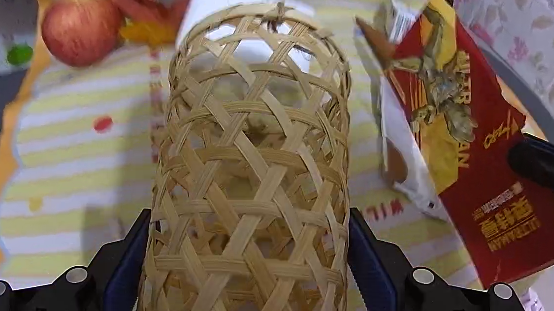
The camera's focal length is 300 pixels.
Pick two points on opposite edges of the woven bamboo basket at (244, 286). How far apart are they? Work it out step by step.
Physical size ≈ 6.6 cm
Edges: (156, 176), (348, 197)
Apparent size = √((348 - 156)² + (197 - 176)²) = 193 px
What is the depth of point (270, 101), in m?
0.097
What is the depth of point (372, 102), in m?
0.238
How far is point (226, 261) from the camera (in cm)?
7.3
